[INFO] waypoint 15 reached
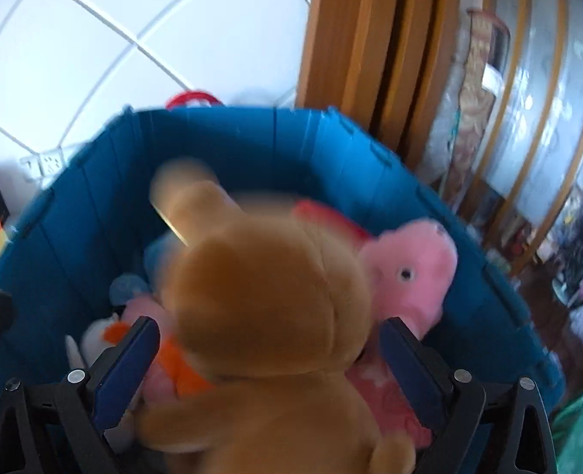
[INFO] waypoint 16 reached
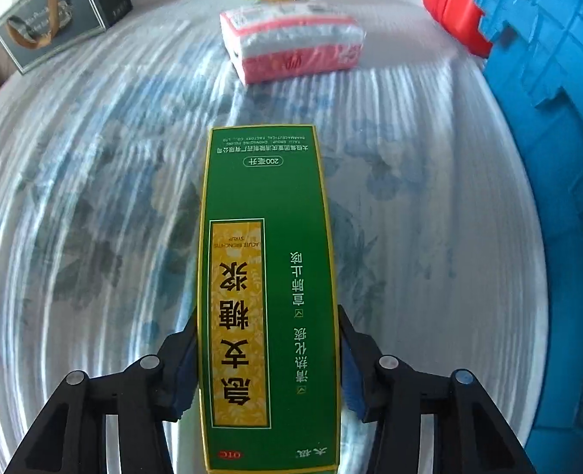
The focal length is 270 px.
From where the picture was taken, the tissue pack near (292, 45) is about 178 mm away.
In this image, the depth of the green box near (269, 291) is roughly 97 mm.
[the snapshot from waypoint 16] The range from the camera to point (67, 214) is 165 mm.
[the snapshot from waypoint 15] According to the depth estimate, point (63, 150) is 498 mm from the camera.
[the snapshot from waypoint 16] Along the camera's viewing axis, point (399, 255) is 163 mm out.
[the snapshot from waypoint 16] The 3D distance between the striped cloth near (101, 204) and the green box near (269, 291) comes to 162 mm.
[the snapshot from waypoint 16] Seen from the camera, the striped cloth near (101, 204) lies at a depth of 168 mm.
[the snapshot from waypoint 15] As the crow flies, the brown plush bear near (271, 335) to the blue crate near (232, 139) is 439 mm.
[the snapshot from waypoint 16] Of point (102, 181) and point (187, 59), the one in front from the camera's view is point (102, 181).
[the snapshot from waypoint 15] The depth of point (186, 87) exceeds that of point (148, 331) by 472 mm.
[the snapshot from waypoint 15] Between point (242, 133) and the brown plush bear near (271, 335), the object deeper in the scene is point (242, 133).
